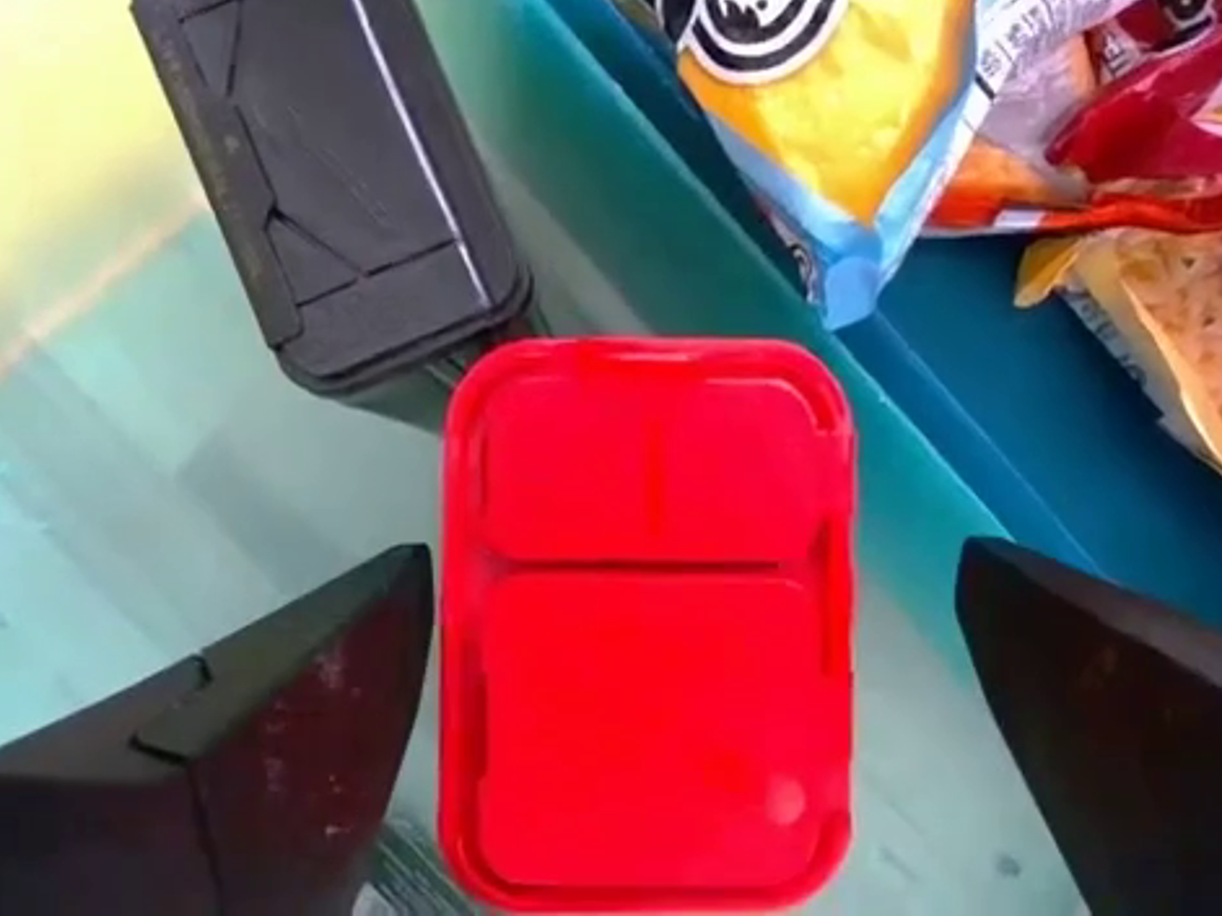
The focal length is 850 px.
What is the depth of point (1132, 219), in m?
0.14
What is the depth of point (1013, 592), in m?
0.10
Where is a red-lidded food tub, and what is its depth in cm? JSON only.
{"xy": [647, 618], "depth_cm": 9.8}
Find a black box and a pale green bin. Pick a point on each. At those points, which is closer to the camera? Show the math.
Black box: at (330, 193), depth ≈ 10.0 cm
Pale green bin: at (45, 502), depth ≈ 18.1 cm
Compare the depths: 10.0 < 18.1
Closer to the camera: black box
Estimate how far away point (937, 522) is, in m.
0.18
